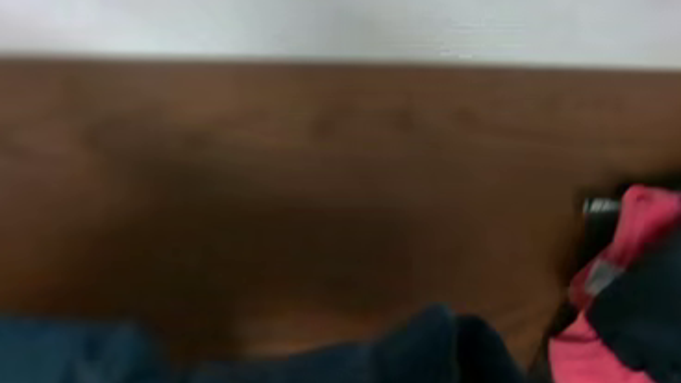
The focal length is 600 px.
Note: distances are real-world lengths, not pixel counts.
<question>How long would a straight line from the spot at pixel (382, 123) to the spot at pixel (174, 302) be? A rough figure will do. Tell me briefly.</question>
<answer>approx 29 cm</answer>
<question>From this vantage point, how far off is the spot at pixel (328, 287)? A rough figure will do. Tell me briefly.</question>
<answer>59 cm from the camera.</answer>
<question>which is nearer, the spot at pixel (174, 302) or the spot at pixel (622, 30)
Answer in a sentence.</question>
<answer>The spot at pixel (174, 302) is closer to the camera.</answer>
